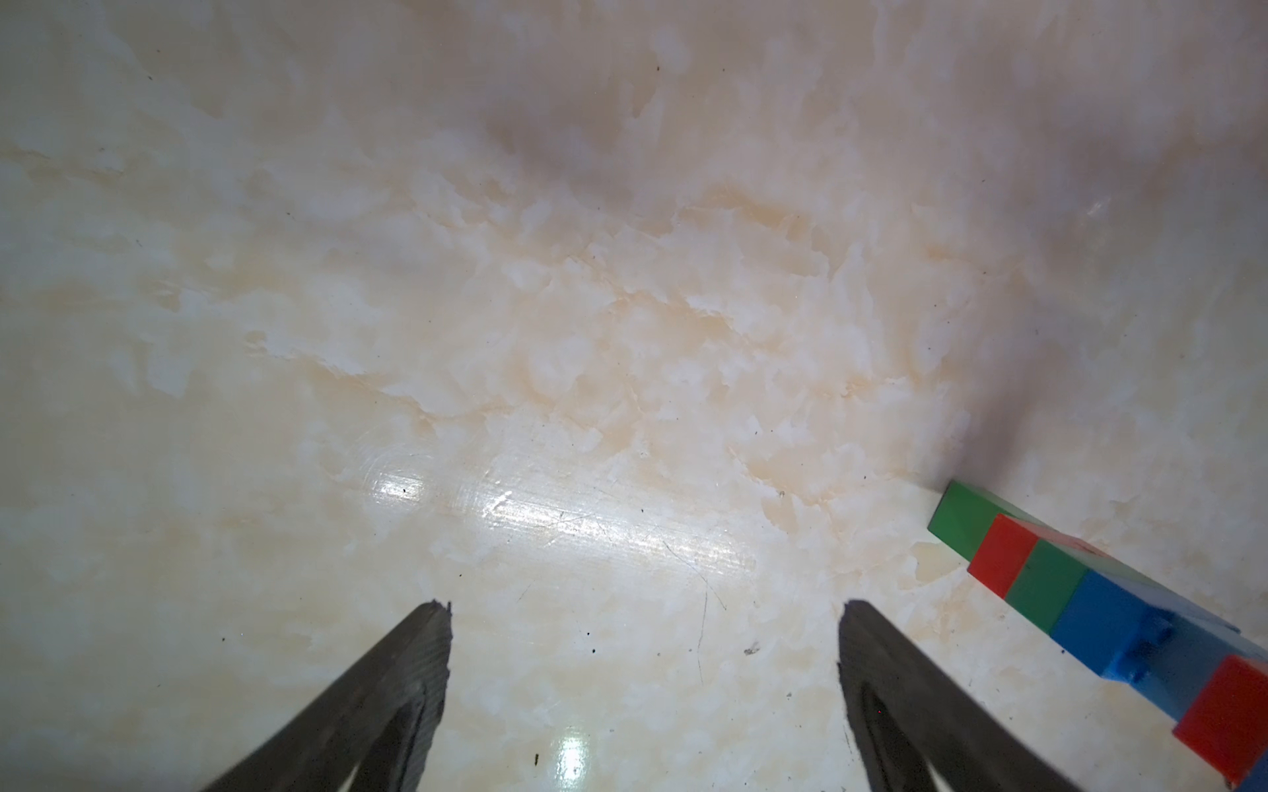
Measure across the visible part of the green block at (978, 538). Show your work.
True size ~ 3.4 cm
Edges: (967, 560), (999, 498)
Apparent size = sqrt((999 - 967)**2 + (560 - 498)**2) = 70 px
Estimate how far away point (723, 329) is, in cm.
20.2
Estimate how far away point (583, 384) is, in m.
0.193
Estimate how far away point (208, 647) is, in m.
0.183
